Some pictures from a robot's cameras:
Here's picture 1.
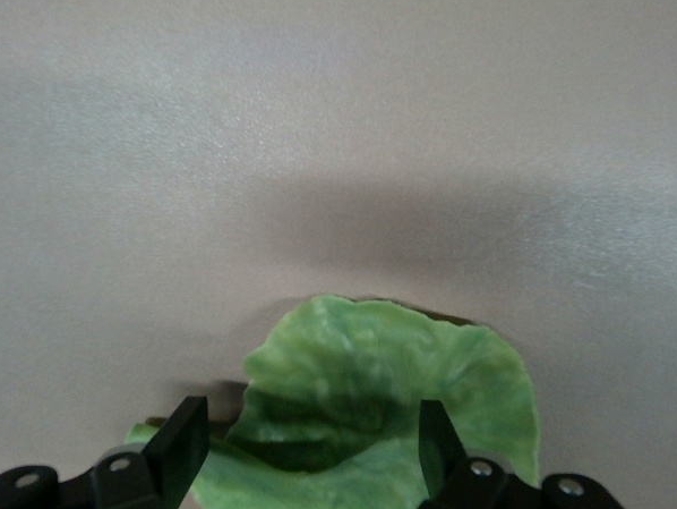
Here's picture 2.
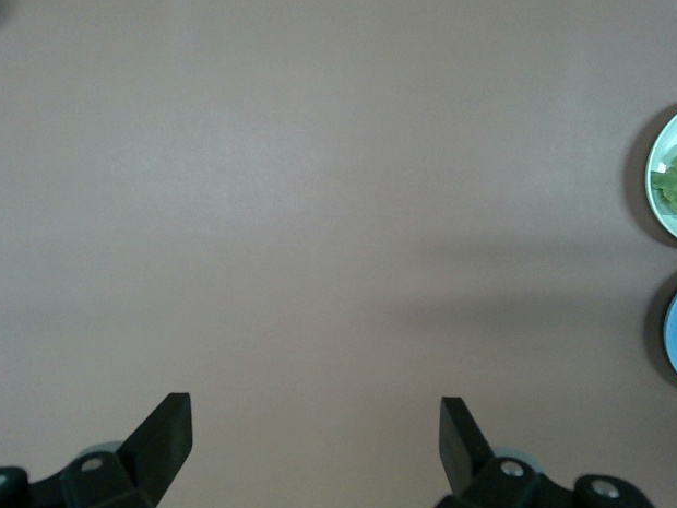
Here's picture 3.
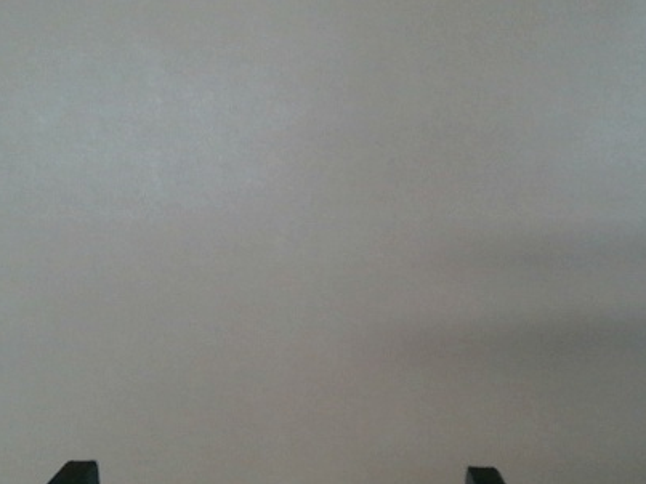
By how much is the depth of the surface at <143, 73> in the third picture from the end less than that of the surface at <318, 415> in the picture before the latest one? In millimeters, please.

459 millimeters

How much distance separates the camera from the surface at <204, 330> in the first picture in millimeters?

approximately 156 millimeters

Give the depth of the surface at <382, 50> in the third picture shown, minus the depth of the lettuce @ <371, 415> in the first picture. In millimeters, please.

429 millimeters

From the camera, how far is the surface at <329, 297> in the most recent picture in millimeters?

approximately 606 millimeters

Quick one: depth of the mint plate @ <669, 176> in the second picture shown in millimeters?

approximately 534 millimeters

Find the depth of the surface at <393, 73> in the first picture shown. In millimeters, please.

approximately 141 millimeters

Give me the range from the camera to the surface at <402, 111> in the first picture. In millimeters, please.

approximately 143 millimeters

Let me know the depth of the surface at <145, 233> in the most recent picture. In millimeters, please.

approximately 608 millimeters

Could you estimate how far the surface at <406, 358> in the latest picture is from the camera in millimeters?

approximately 608 millimeters

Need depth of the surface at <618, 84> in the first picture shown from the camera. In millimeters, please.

approximately 140 millimeters

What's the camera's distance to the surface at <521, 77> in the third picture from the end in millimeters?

approximately 141 millimeters

